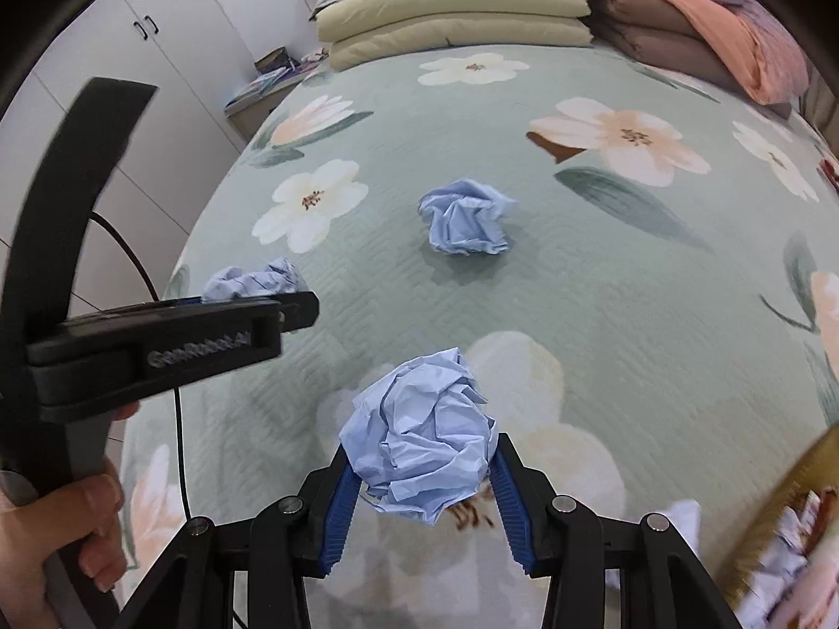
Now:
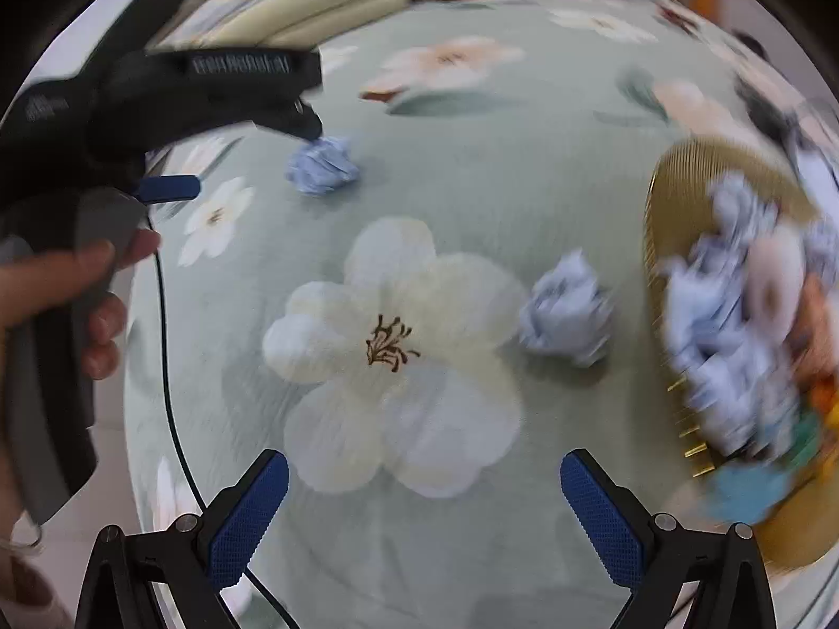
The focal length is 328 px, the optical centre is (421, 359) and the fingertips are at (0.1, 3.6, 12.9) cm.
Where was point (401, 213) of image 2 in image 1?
[537, 335]
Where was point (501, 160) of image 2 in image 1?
[664, 317]
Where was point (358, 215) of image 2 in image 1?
[487, 307]
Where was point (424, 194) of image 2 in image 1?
[569, 321]
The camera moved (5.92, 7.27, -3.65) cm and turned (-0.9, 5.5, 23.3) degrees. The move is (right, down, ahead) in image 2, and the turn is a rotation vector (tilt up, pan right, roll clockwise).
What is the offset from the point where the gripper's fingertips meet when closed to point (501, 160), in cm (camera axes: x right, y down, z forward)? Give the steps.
Match in image 1: (664, 317)
Lens distortion: too large to triangulate
Depth by eye: about 22.8 cm
Right of the camera: about 6.6 cm
Down from the camera: about -16.5 cm
Offset = (right, down, depth) - fingertips = (6.6, -16.5, 22.8) - (0.1, 3.6, 12.9) = (6.5, -20.1, 9.9) cm
Between the fingers? no
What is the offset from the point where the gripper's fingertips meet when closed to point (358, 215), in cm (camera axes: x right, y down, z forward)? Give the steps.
Match in image 1: (487, 307)
Lens distortion: too large to triangulate
Depth by eye: about 25.1 cm
Right of the camera: about -5.3 cm
Down from the camera: about -12.0 cm
Offset = (right, down, depth) - fingertips = (-5.3, -12.0, 25.1) - (0.1, 3.6, 12.9) = (-5.4, -15.6, 12.2) cm
Between the fingers? no
